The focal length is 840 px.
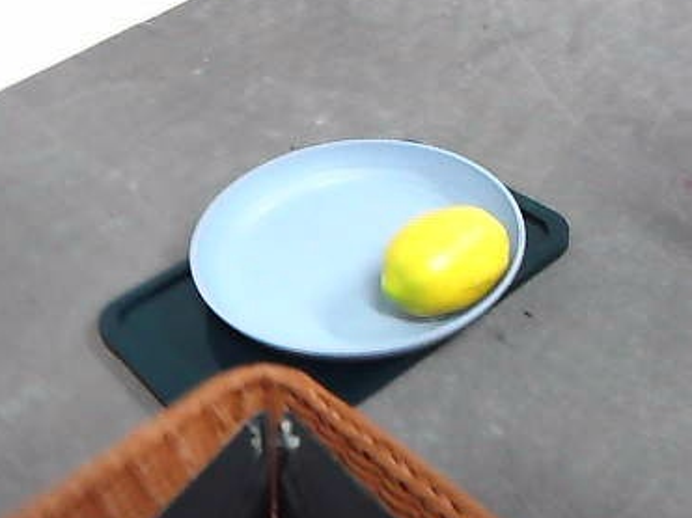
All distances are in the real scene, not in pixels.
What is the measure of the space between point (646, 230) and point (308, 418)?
27.8cm

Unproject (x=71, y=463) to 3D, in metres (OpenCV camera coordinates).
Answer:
(-0.146, 0.109, 0.440)

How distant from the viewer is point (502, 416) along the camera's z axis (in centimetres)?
44.5

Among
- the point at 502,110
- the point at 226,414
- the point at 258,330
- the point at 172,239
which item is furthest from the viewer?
the point at 502,110

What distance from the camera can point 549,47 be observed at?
2.426 feet

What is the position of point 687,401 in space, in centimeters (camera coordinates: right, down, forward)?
(17.1, 7.2, 44.5)

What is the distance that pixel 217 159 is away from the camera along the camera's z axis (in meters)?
0.655

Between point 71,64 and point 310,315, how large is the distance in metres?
0.444

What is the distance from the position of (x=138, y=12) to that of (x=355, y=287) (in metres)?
0.479

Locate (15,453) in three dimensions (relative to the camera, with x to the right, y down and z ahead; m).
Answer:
(-0.180, 0.107, 0.449)

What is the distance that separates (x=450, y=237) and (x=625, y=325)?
0.111 metres

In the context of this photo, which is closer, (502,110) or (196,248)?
(196,248)

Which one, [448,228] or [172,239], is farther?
[172,239]

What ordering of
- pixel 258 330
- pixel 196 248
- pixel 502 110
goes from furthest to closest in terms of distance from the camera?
pixel 502 110, pixel 196 248, pixel 258 330

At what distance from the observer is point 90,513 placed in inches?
14.09

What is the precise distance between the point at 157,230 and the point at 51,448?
0.193 meters

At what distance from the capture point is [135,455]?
367 millimetres

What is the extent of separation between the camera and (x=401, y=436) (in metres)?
0.439

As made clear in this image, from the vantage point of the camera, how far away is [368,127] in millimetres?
671

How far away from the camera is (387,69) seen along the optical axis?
0.737 m

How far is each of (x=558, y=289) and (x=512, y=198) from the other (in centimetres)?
7.0

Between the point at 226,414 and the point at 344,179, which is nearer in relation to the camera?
the point at 226,414

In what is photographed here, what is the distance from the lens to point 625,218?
0.561 meters
